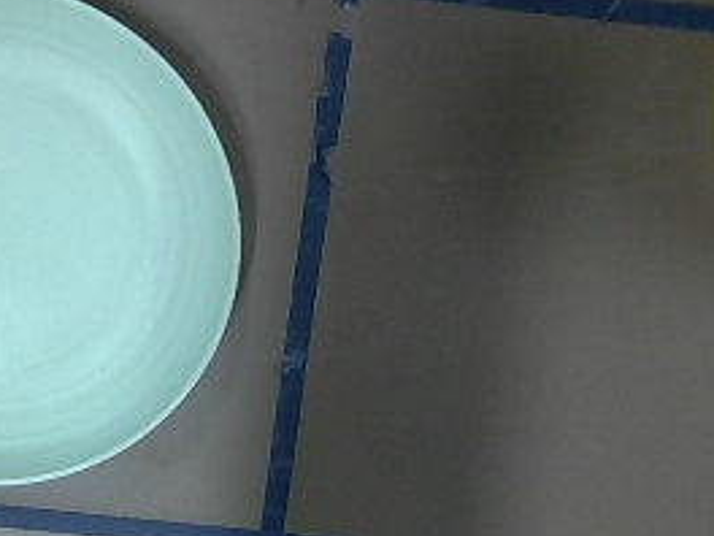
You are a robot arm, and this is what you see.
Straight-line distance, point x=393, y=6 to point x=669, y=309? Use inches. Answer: 6.8 inches
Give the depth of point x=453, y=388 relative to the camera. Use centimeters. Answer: 54.2 centimeters
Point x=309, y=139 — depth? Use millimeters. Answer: 514 millimeters
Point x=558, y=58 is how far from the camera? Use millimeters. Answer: 524 millimeters
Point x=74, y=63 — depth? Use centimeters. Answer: 48.7 centimeters
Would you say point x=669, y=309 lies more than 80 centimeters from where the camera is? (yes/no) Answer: no
